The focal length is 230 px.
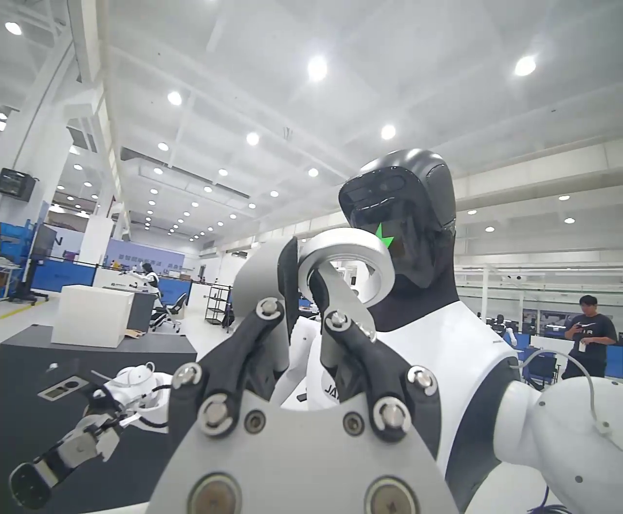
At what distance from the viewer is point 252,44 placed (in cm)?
365.6

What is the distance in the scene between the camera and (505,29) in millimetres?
2914

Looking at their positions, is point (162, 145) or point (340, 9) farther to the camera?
point (162, 145)

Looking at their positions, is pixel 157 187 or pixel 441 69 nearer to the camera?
pixel 441 69

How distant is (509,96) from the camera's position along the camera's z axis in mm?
3797

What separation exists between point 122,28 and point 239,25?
6.765 feet

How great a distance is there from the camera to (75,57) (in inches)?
144.69

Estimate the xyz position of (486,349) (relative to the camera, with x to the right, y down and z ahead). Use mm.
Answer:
(231, 113, 282)

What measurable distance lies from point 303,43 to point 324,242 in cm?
492.0

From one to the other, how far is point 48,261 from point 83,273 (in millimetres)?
745

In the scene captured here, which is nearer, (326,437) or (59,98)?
(326,437)

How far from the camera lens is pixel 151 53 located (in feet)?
12.69

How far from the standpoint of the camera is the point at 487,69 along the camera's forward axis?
3.50 metres

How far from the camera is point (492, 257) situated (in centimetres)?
658.6

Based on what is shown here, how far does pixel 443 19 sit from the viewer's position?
3.00m

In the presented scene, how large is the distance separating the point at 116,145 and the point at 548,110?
9.88m

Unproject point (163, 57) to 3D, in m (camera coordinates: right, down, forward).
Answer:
(-2.548, -3.668, 3.922)
